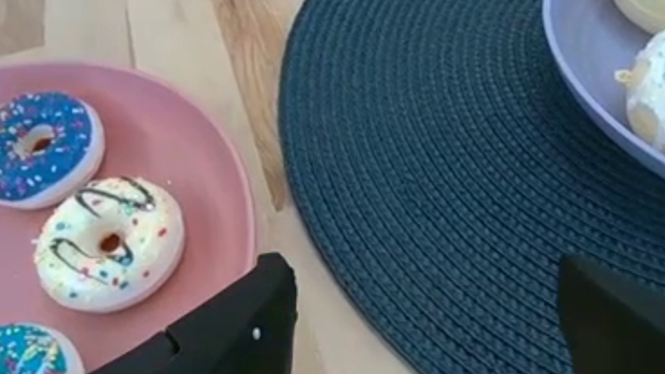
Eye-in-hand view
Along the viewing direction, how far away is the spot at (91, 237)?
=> 20.2 centimetres.
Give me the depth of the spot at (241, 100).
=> 26.2 centimetres.
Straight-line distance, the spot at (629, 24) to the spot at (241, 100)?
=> 17.7 centimetres.
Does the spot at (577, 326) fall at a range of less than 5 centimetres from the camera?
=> No.
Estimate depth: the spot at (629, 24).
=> 25.5 centimetres.
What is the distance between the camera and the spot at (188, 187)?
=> 22.4 centimetres.
